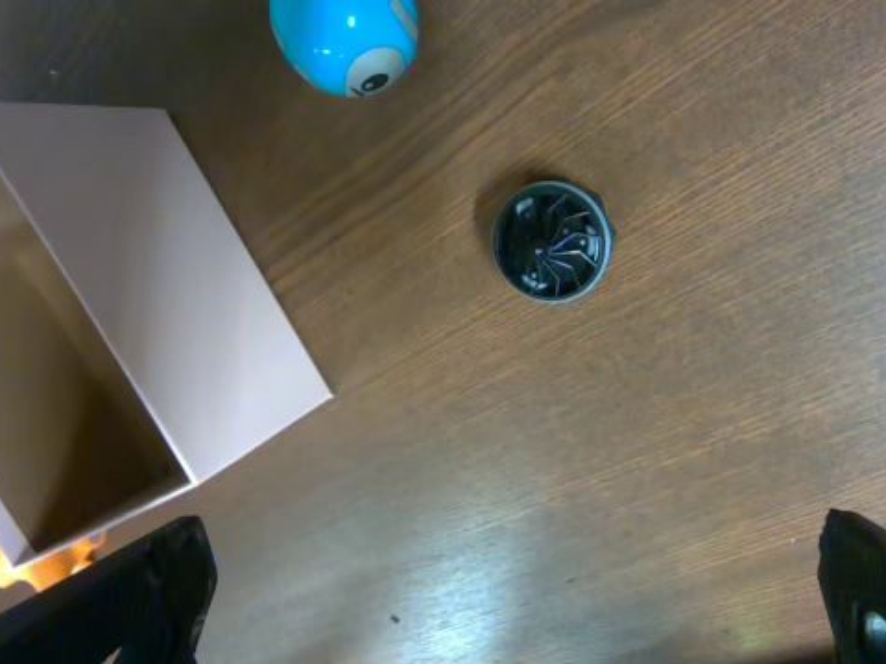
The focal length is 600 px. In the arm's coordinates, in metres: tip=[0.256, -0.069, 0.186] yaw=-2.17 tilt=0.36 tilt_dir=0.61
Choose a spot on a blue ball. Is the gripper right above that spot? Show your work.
Blue ball: pixel (344, 37)
Going straight down, the gripper lands at: (647, 284)
Gap right in the image ≈ -0.116 m
Gap up in the image ≈ 0.100 m
Image right, in the arm's axes = (cos(yaw), sin(yaw)) = (cos(-2.17), sin(-2.17)) = (-0.564, -0.826)
Image up, in the arm's axes = (-sin(yaw), cos(yaw)) = (0.826, -0.564)
Move = gap right × image right + gap up × image up = -0.116 × (-0.564, -0.826) + 0.100 × (0.826, -0.564) = (0.148, 0.039) m
New position = tip + move = (0.256, -0.069) + (0.148, 0.039) = (0.404, -0.030) m
Distance to move = √(0.148² + 0.039²) = 0.153 m
Lined up (within 0.02 m)? 0.153 ≥ 0.02, so no
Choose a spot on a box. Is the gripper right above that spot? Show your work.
Box: pixel (122, 266)
Going straight down, the gripper lands at: (647, 284)
Gap right in the image ≈ -0.226 m
Gap up in the image ≈ 0.008 m
Image right, in the arm's axes = (cos(yaw), sin(yaw)) = (cos(-2.17), sin(-2.17)) = (-0.564, -0.826)
Image up, in the arm's axes = (-sin(yaw), cos(yaw)) = (0.826, -0.564)
Move = gap right × image right + gap up × image up = -0.226 × (-0.564, -0.826) + 0.008 × (0.826, -0.564) = (0.134, 0.182) m
New position = tip + move = (0.256, -0.069) + (0.134, 0.182) = (0.390, 0.113) m
Distance to move = √(0.134² + 0.182²) = 0.226 m
Lined up (within 0.02 m)? 0.226 ≥ 0.02, so no
